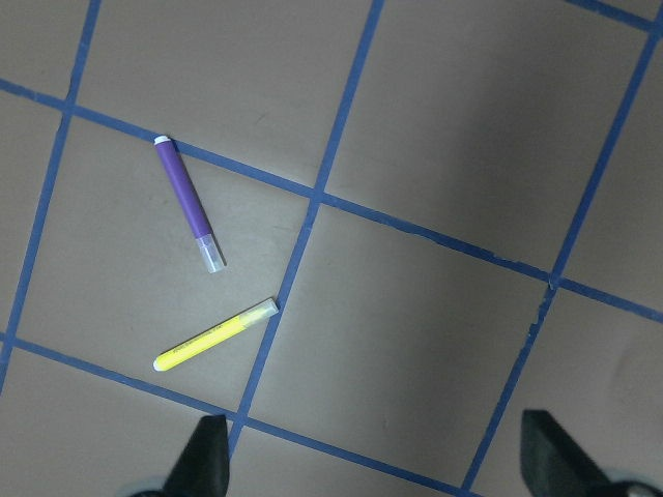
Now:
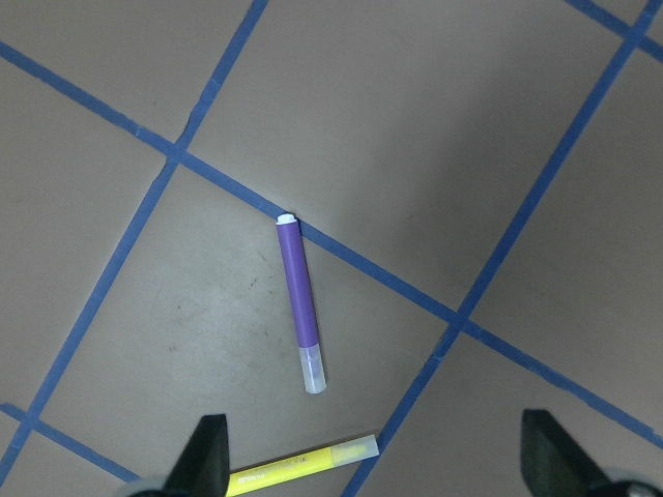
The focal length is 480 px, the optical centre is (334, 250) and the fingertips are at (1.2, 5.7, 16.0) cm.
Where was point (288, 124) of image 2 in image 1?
[146, 67]
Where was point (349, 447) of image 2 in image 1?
[253, 312]
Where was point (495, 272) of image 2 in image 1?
[336, 151]
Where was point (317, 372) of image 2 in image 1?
[214, 255]
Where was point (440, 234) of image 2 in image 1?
[285, 128]
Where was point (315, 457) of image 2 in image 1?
[228, 325]
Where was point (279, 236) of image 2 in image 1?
[158, 154]
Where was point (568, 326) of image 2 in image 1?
[404, 182]
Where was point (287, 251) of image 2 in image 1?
[167, 165]
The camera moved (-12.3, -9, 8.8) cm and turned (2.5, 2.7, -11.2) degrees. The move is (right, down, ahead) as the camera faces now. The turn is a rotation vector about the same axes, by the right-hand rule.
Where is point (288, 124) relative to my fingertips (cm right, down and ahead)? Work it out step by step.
In image 1: (146, 67)
Lens distortion: small
With the camera's turn undone = (146, 67) rotated by (-2.5, -2.7, 11.2) degrees = (161, 52)
Shift in x = 161 − 288 = -127 px
Pixels from centre = 161 − 334 = -173 px
Depth = (focal length × move right − pixels from centre × move ahead) ÷ shift = (480 × (-12.3) − (-173) × 8.8) ÷ (-127) = (-5904 − (-1522.4)) ÷ (-127) = -4381.6 ÷ (-127) = 34.5 cm
Right of the camera = (x − centre x) × depth ÷ focal length = (288 − 334) × 34.5 ÷ 480 = -3.3 cm
Down from the camera = (y − centre y) × depth ÷ focal length = (124 − 250) × 34.5 ÷ 480 = -9.1 cm
Offset = (right, down, depth) − fingertips = (-3.3, -9.1, 34.5) − (1.2, 5.7, 16.0) = (-4.5, -14.8, 18.5) cm
If I closed now, would that point be between the fingertips? no
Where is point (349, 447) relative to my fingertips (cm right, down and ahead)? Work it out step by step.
In image 1: (253, 312)
Lens distortion: small
With the camera's turn undone = (253, 312) rotated by (-2.5, -2.7, 11.2) degrees = (216, 315)
Shift in x = 216 − 349 = -133 px
Pixels from centre = 216 − 334 = -118 px
Depth = (focal length × move right − pixels from centre × move ahead) ÷ shift = (480 × (-12.3) − (-118) × 8.8) ÷ (-133) = (-5904 − (-1038.4)) ÷ (-133) = -4865.6 ÷ (-133) = 36.6 cm
Right of the camera = (x − centre x) × depth ÷ focal length = (349 − 334) × 36.6 ÷ 480 = 1.1 cm
Down from the camera = (y − centre y) × depth ÷ focal length = (447 − 250) × 36.6 ÷ 480 = 15.0 cm
Offset = (right, down, depth) − fingertips = (1.1, 15.0, 36.6) − (1.2, 5.7, 16.0) = (-0.1, 9.3, 20.6) cm
If I closed now, would that point be between the fingertips? no
